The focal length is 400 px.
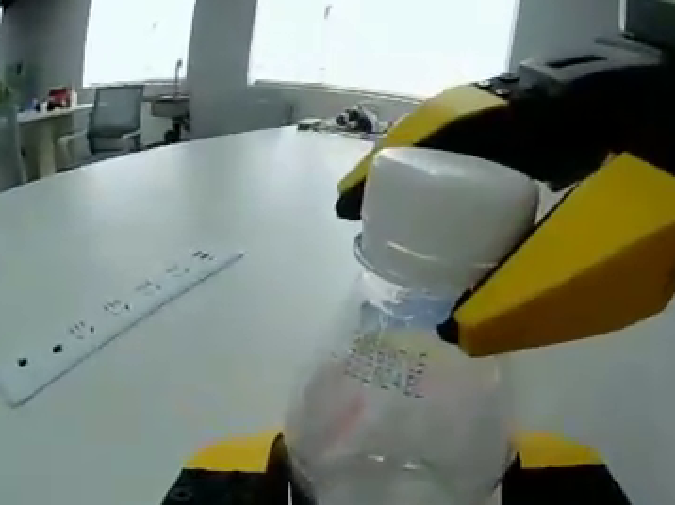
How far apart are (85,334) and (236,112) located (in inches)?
109.44

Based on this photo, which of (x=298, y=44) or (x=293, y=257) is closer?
(x=293, y=257)

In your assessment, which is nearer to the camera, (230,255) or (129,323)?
(129,323)

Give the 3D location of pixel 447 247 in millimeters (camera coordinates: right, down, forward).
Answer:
(17, -1, 60)

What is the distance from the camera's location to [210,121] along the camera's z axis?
286.9 cm

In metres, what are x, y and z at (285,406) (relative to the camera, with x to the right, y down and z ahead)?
(-0.035, 0.096, 0.237)

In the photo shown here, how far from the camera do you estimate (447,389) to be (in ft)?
0.218

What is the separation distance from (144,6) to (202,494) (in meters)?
4.069

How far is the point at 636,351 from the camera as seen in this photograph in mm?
303

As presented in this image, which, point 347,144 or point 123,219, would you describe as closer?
point 123,219

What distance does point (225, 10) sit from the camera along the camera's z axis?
8.349 ft

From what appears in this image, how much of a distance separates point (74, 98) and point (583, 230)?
12.608 feet

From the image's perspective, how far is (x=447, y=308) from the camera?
63 millimetres

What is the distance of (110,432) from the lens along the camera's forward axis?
0.194 meters

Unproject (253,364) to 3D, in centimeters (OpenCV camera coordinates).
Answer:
(-6.1, 7.9, 27.1)

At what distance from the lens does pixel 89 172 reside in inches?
28.39

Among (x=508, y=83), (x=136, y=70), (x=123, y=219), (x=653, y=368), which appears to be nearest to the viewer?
(x=508, y=83)

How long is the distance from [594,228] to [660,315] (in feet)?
1.593

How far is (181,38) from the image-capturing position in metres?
2.823

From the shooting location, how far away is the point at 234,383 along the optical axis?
0.824 feet

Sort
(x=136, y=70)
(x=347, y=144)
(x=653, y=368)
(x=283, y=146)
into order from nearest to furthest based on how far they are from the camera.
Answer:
(x=653, y=368)
(x=283, y=146)
(x=347, y=144)
(x=136, y=70)

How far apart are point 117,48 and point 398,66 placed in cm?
285.6

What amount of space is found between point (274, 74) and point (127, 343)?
8.769 feet
